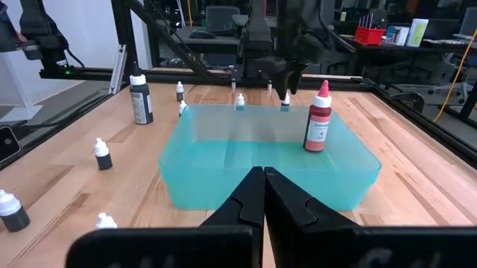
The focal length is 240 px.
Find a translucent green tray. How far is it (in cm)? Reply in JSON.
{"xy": [226, 141], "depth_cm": 44.1}
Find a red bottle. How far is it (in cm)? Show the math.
Location: (320, 110)
Opposite edges: (313, 151), (325, 80)
Size in the image = √((325 - 313)² + (151 - 80)²) = 72 px
Actual size ≈ 11.7 cm
Distance = focal length · actual size / size in the image = 240 · 11.7 / 72 = 39.0 cm
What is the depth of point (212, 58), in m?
1.171
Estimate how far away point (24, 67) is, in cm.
238.3
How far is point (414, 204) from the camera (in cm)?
31.4
